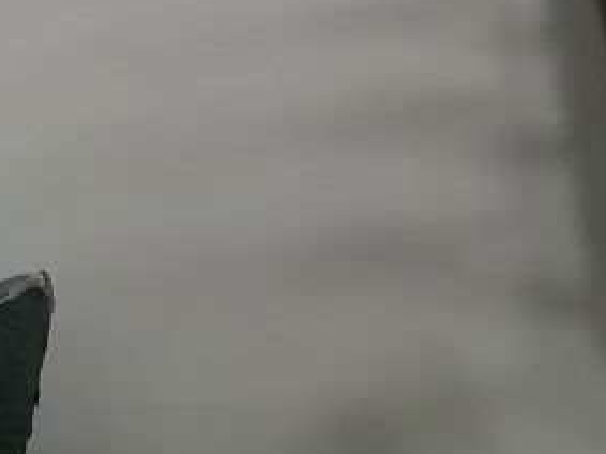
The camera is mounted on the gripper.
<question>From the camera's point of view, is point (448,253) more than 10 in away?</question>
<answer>no</answer>
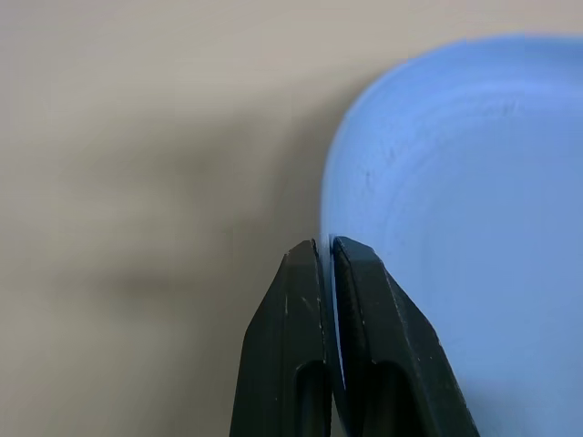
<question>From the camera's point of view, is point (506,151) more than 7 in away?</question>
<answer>no</answer>
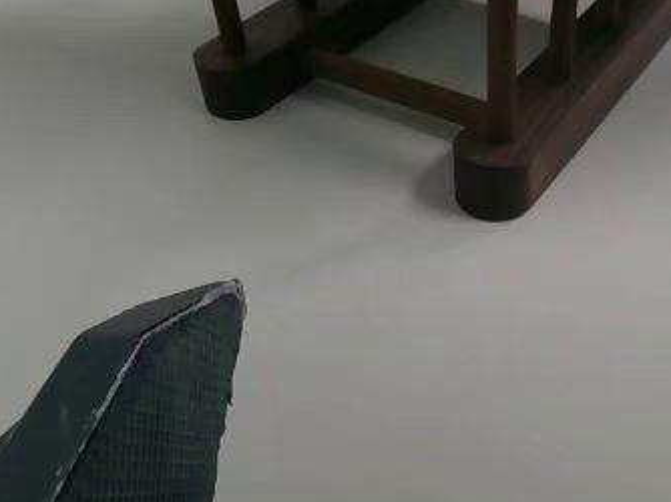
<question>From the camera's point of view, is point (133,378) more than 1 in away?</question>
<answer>yes</answer>
